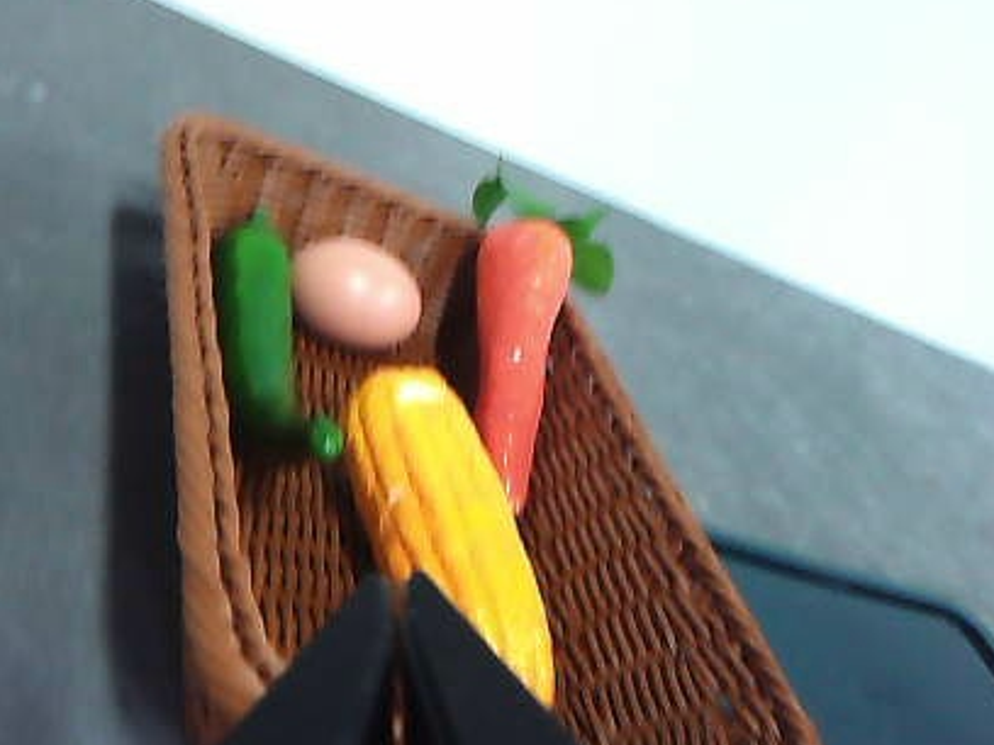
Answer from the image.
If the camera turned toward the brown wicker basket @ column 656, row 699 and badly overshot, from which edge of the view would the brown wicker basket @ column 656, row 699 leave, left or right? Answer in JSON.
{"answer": "left"}
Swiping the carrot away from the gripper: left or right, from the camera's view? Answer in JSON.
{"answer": "right"}
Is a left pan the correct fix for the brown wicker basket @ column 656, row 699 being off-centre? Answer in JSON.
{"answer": "no"}
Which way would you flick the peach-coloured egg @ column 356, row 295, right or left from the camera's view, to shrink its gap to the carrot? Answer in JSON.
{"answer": "right"}
